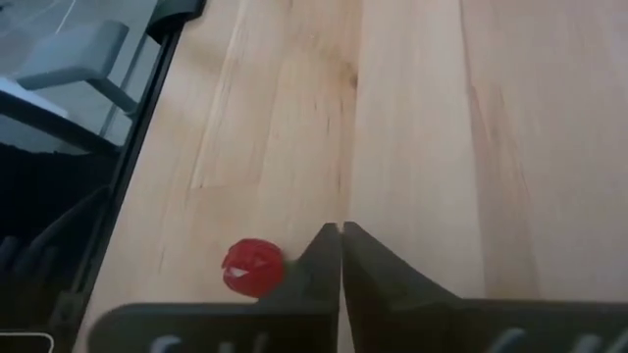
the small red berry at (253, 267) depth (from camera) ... 12.1 centimetres
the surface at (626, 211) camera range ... 9.1 centimetres
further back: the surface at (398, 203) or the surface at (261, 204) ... the surface at (261, 204)
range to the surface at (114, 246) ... 18.5 centimetres
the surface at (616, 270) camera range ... 8.7 centimetres
